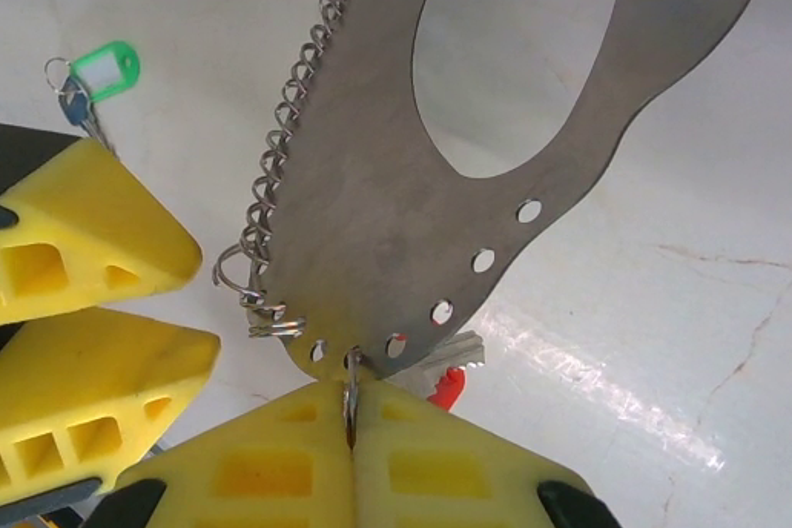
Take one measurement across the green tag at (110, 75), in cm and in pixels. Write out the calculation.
Real size ≈ 2.4 cm
Endpoints: (97, 49), (119, 93)
Apparent size = √((119 − 97)² + (93 − 49)²) = 49 px
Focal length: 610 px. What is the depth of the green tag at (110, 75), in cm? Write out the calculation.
Distance from the camera = focal length × real size ÷ apparent size = 610 × 2.4 ÷ 49 = 29.9 cm
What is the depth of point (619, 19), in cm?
18.5
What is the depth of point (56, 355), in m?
0.144
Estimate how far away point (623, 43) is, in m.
0.185
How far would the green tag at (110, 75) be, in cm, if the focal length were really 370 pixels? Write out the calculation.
Distance from the camera = focal length × real size ÷ apparent size = 370 × 2.4 ÷ 49 = 18.1 cm
